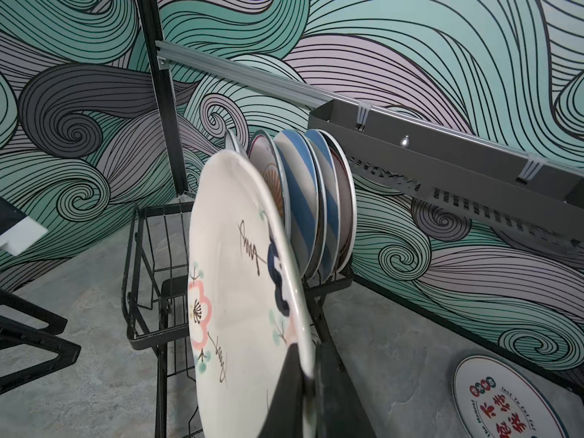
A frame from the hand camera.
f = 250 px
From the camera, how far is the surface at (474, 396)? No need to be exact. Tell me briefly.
Its depth is about 462 mm.

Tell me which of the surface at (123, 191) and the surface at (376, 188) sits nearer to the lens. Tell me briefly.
The closer one is the surface at (376, 188).

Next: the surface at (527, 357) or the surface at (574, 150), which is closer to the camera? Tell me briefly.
The surface at (574, 150).

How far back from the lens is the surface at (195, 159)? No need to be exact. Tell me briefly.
It's roughly 798 mm from the lens.

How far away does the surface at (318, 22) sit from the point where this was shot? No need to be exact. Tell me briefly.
Roughly 442 mm from the viewpoint.

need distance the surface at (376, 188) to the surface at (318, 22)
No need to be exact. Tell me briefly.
Just about 323 mm.

